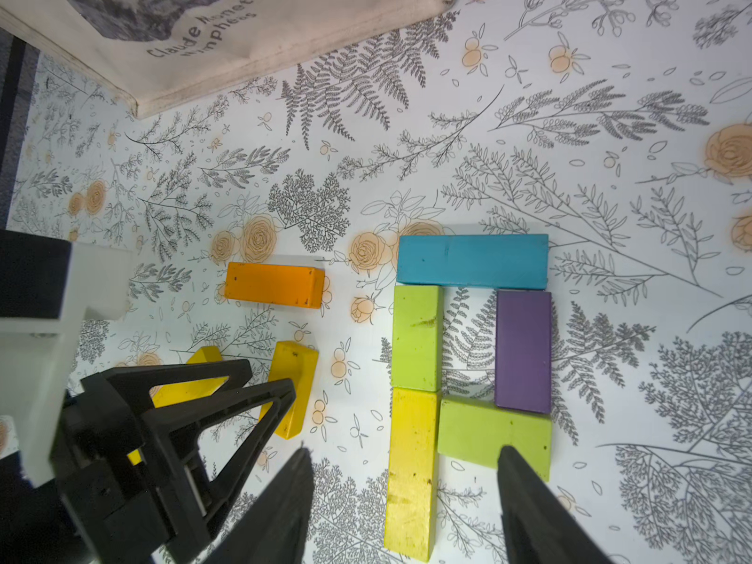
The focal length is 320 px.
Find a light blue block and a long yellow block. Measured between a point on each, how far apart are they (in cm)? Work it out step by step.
Light blue block: at (491, 261), depth ≈ 18.4 cm
Long yellow block: at (416, 406), depth ≈ 19.2 cm
Gap in the image plane ≈ 9.2 cm
Depth gap = 19.2 - 18.4 = 0.8 cm
Distance = √(gap in the image plane² + depth gap²) = √(9.2² + 0.8²) = 9.2 cm
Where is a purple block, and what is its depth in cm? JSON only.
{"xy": [523, 308], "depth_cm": 17.5}
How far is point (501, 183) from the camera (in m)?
0.202
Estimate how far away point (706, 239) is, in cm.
16.1
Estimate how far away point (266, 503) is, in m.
0.071
